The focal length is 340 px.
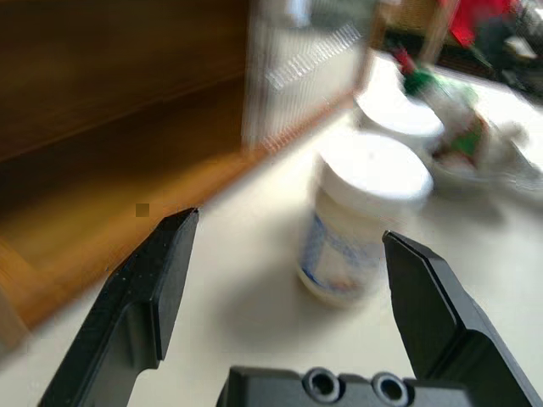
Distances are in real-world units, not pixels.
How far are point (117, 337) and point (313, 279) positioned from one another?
163 millimetres

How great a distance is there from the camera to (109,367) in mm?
61

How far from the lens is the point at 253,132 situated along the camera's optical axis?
12.15 inches

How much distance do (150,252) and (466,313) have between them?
0.242 ft

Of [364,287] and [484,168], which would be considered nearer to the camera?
[364,287]

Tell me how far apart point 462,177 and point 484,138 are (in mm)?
40

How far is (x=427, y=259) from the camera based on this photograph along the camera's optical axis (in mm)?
88

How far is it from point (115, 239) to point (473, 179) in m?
0.316

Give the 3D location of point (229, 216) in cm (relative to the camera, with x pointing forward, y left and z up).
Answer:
(26.3, 3.3, -1.0)

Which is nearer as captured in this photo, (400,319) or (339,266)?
(400,319)

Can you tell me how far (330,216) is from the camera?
0.607 ft

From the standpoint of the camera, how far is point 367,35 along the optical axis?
0.428m

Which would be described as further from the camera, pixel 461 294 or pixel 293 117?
pixel 293 117

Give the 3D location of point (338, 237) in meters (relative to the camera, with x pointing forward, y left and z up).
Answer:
(0.187, -0.037, -0.019)

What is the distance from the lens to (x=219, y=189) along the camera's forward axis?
288mm

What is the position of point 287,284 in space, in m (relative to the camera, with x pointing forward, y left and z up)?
(0.218, -0.010, -0.052)

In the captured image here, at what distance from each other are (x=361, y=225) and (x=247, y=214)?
11.3cm

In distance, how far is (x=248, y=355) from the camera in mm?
182

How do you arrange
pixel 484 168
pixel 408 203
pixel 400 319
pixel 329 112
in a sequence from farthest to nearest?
pixel 329 112 → pixel 484 168 → pixel 408 203 → pixel 400 319

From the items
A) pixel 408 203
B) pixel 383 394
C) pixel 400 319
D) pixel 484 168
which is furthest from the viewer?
pixel 484 168

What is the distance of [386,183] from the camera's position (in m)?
0.170

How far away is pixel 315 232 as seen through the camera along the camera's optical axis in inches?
7.94
